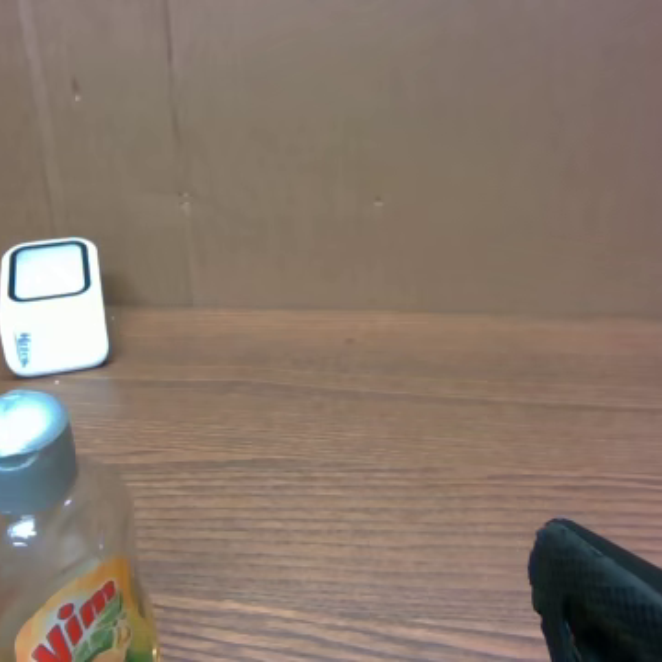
If the bottle were pushed to the white barcode scanner, would it move closer to the viewer or farther from the viewer? farther
What lateral direction should the gripper take to approach the white barcode scanner? left
Toward the white barcode scanner in the image: is the bottle moved up or down? up
Would translating the bottle in the image's +x direction increase its horizontal distance from the gripper? no
